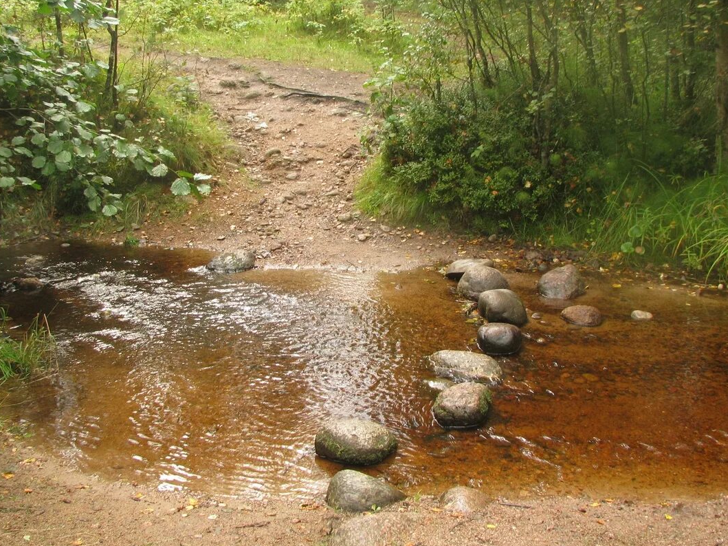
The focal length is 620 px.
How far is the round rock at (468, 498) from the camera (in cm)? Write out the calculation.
Edge pixels: (440, 497), (488, 503)
Physical size: about 26.6 cm
Size in the image = sqrt((488 - 440)^2 + (503 - 497)^2) = 48 px
Depth = focal length * physical size / size in the image = 620 * 26.6 / 48 = 343.6 cm
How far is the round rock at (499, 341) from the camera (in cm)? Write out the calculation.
Edge pixels: (476, 339), (522, 339)
Physical size: about 40.4 cm
Size in the image = 522 - 476 = 46 px
Depth = focal length * physical size / size in the image = 620 * 40.4 / 46 = 544.5 cm
